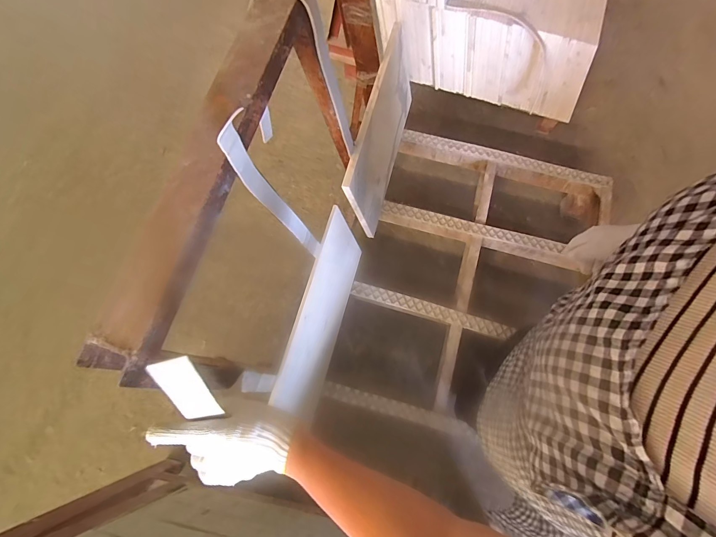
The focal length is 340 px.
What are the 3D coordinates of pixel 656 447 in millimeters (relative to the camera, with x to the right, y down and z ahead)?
(145, 87, 159)

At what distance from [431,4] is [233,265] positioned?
43.58 inches

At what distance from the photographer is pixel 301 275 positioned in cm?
126.1

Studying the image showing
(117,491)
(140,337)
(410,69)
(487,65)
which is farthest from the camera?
(410,69)

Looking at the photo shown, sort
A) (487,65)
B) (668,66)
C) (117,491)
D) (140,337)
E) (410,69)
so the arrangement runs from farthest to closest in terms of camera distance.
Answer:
1. (668,66)
2. (410,69)
3. (487,65)
4. (117,491)
5. (140,337)

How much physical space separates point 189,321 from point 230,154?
3.122ft

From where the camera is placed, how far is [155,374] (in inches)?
12.35

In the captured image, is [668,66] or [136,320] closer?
[136,320]

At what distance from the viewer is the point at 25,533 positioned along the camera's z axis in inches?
23.49

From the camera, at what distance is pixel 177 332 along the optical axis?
123.9 cm

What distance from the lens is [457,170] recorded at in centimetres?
134.8

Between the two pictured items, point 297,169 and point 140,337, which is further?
point 297,169

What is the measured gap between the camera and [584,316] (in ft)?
0.721

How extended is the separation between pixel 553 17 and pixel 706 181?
1127 mm

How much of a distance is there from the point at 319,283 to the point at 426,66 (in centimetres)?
97.3

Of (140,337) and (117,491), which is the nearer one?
(140,337)

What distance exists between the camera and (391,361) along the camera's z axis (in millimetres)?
1103

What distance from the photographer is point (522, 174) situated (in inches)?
48.78

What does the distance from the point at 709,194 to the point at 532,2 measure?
1.186 metres

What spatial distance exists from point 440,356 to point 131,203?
133.2 cm

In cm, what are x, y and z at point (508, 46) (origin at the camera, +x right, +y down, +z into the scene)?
(48.5, -71.1, 108.2)

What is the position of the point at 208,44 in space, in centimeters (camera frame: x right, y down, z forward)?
(-72.8, -109.0, 166.6)

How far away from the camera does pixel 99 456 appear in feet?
3.490
